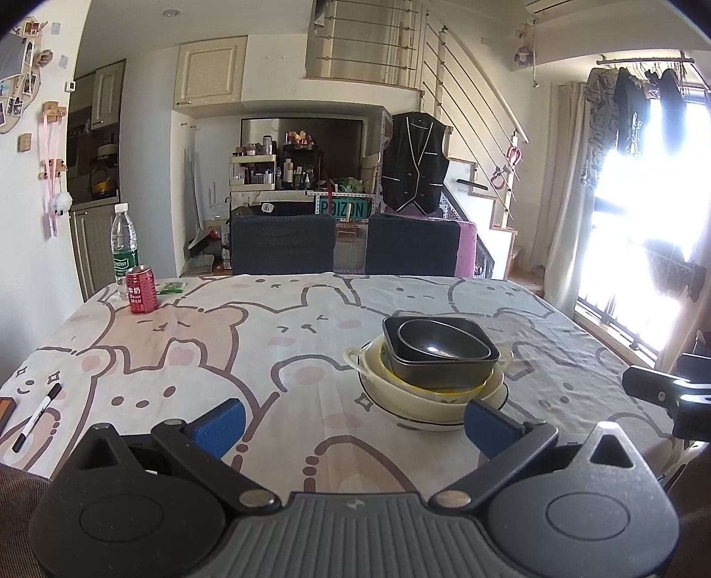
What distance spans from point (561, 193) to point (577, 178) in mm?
285

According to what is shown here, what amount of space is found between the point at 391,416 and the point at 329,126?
2.593 metres

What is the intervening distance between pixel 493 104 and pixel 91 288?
3546 mm

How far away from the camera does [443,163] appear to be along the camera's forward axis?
208.6cm

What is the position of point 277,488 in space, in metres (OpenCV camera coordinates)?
(-0.076, 0.162, 0.296)

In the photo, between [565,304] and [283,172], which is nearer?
[283,172]

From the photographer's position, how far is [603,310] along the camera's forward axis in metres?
2.454

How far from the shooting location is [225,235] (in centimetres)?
235.4

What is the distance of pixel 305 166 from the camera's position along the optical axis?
221.2 centimetres

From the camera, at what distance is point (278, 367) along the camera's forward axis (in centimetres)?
48.6

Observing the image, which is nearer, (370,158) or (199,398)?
(199,398)

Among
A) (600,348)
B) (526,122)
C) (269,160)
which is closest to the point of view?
(600,348)

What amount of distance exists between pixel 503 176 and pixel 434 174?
2.160ft

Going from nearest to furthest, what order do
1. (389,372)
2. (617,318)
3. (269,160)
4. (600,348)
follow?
(389,372), (600,348), (269,160), (617,318)

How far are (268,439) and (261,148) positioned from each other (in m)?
2.311

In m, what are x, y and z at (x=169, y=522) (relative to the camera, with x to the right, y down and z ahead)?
(-0.035, 0.037, 0.047)

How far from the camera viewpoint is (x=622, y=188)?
6.441 ft

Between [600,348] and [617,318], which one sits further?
[617,318]

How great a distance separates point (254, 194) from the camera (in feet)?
7.086

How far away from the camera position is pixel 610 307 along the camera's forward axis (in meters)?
2.358

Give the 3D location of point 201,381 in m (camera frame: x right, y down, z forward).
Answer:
(-0.219, 0.080, 0.436)

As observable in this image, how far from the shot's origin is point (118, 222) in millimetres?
584

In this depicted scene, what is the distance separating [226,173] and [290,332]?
7.801 ft
